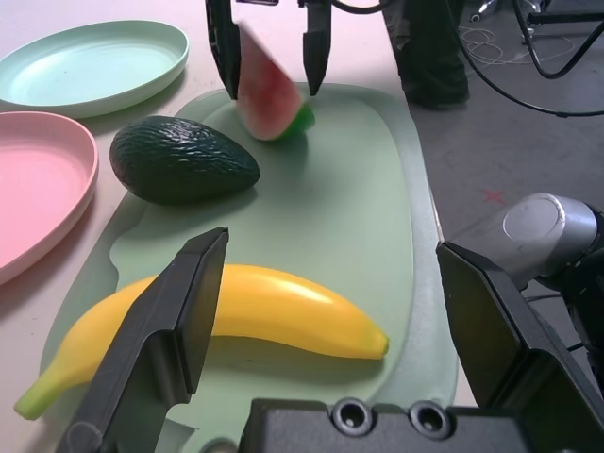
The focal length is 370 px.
> Give a pixel on the watermelon wedge, and its distance along the optical axis in meters.
(x=272, y=92), 0.280 m
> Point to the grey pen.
not visible
> Determine the distance from the surface at (x=345, y=124) to the surface at (x=335, y=243). Measure in meters.
about 0.127 m
